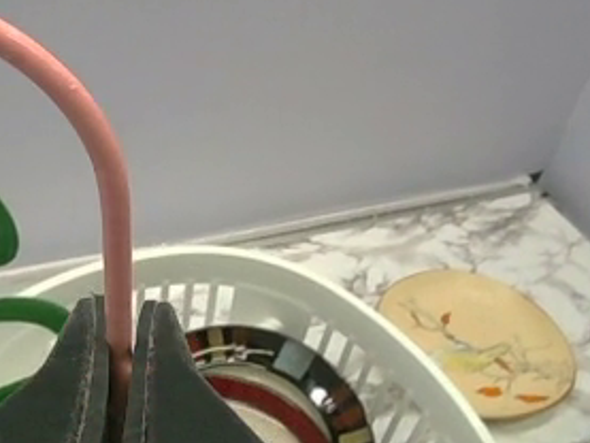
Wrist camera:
Give me the depth of the spot at pixel x=35, y=388. Give it in mm. Use a full sentence.
The spot at pixel x=35, y=388 has a depth from the camera of 97 mm.
please estimate depth for the spot at pixel x=531, y=431
Give it in mm. Use a full sentence.
The spot at pixel x=531, y=431 is at a depth of 854 mm.
Is the spot at pixel x=529, y=118 less than 500 mm away from where the picture was taken?
nope
Give the depth of the spot at pixel x=312, y=352 relative to the camera. Give it in mm. Use a full sentence.
The spot at pixel x=312, y=352 lies at roughly 706 mm from the camera.
